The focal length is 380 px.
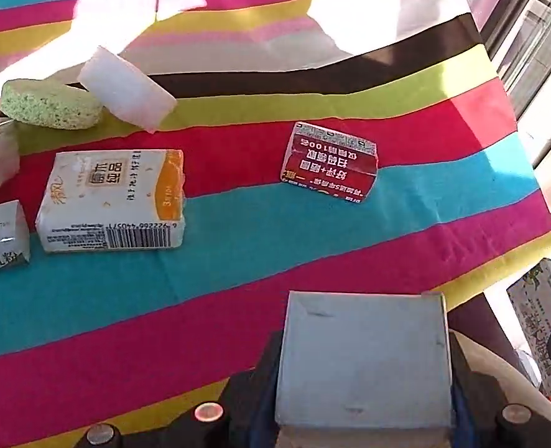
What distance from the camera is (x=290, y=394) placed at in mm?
88

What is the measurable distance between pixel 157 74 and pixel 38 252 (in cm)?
19.8

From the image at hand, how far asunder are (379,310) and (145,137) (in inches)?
8.07

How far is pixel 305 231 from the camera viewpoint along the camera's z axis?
8.72 inches

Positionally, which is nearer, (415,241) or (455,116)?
(415,241)

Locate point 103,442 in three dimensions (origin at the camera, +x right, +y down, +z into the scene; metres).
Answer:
(-0.041, 0.046, 0.069)

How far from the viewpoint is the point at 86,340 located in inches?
5.81

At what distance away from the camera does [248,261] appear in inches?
7.77

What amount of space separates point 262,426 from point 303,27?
41.7 centimetres

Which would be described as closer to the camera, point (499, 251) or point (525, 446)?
point (525, 446)

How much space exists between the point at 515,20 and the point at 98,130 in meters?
1.147

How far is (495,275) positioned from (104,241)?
25.0 cm

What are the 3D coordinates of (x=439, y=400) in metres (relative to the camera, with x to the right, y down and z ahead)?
(0.038, 0.043, 0.079)

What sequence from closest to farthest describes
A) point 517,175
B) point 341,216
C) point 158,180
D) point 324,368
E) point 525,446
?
point 525,446 < point 324,368 < point 158,180 < point 341,216 < point 517,175

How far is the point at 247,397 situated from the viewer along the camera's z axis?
0.085 metres

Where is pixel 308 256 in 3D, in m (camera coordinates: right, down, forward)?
(0.018, 0.018, 0.209)

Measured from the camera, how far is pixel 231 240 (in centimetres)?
20.4

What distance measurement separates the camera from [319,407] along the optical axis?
0.085 m

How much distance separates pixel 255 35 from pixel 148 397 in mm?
372

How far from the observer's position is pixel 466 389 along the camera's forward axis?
0.077 metres

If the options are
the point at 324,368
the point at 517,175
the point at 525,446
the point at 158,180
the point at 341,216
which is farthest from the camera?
the point at 517,175

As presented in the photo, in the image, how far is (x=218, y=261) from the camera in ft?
0.634

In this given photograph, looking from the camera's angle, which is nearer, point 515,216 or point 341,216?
point 341,216
